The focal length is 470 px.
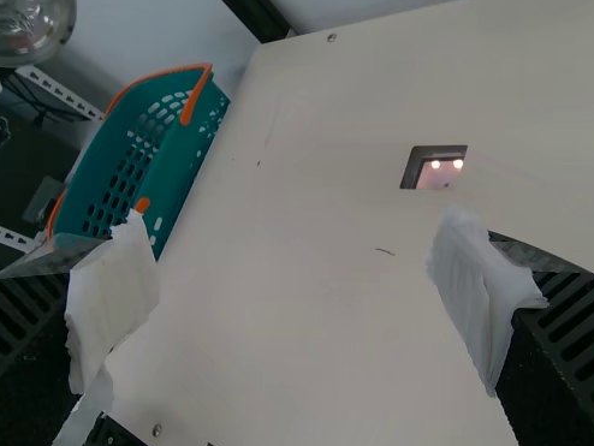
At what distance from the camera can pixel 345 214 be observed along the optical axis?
515 mm

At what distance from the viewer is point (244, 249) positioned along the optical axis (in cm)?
59.3

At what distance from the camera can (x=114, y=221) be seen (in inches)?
35.46

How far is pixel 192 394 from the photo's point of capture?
539mm

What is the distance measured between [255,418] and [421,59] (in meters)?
0.436

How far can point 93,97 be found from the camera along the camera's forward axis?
1445 mm

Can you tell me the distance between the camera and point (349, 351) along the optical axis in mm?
439

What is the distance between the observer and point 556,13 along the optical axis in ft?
1.504

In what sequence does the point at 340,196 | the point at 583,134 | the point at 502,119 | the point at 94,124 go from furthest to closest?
the point at 94,124
the point at 340,196
the point at 502,119
the point at 583,134

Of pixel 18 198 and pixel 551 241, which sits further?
pixel 18 198

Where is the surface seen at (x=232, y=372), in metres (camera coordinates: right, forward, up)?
(-0.071, 0.518, -0.165)

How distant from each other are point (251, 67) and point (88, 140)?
0.688m

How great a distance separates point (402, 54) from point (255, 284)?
325 millimetres

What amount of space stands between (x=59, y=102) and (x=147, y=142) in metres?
0.461

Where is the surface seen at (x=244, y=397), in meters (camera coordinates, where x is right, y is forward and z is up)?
(-0.055, 0.492, -0.184)

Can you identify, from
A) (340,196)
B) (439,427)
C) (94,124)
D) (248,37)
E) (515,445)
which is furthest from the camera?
(94,124)

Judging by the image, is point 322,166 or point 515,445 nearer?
point 515,445

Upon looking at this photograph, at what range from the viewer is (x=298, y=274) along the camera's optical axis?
20.47 inches

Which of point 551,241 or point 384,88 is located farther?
point 384,88

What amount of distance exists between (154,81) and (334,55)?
1.307 ft

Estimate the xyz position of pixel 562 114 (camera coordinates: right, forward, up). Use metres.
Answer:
(0.236, 0.409, 0.096)

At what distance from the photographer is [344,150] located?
0.559 meters

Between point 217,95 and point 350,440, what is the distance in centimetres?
56.9
